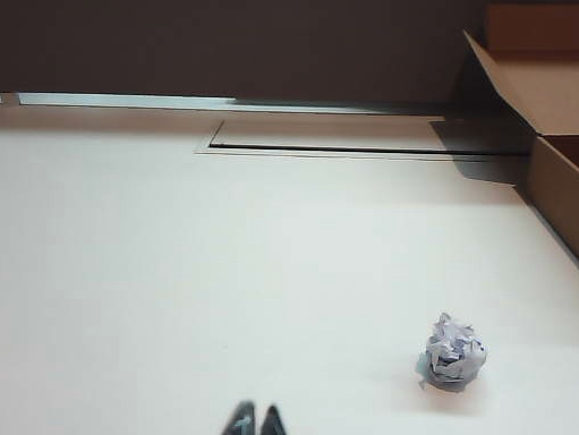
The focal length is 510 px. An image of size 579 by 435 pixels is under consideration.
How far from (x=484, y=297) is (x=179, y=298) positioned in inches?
8.51

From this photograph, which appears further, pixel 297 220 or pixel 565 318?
pixel 297 220

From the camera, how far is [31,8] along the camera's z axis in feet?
2.233

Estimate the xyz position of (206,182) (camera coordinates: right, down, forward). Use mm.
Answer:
(-85, -35, 531)

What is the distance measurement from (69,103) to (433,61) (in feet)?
1.674

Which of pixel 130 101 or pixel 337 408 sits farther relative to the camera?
pixel 130 101

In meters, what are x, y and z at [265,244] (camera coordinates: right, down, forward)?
(-0.020, 0.022, 0.427)

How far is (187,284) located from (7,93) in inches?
21.27

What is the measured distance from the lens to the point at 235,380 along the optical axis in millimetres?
302

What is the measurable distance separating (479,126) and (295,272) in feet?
1.303

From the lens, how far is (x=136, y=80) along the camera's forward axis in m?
0.719

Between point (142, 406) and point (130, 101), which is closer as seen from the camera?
point (142, 406)

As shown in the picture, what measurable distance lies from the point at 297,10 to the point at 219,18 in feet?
0.330

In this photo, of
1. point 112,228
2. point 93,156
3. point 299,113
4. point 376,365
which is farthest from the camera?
point 299,113

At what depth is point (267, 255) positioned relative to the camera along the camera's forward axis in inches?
16.28

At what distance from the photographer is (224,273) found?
1.289 ft

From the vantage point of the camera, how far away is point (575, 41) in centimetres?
60.0

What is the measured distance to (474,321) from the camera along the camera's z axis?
1.114 ft

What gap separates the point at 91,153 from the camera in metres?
0.603

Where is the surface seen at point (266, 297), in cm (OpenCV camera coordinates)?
(-1.6, 5.7, 36.7)

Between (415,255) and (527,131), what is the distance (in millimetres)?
337

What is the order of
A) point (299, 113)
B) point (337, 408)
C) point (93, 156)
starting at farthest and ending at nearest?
point (299, 113)
point (93, 156)
point (337, 408)

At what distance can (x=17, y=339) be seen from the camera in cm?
33.7
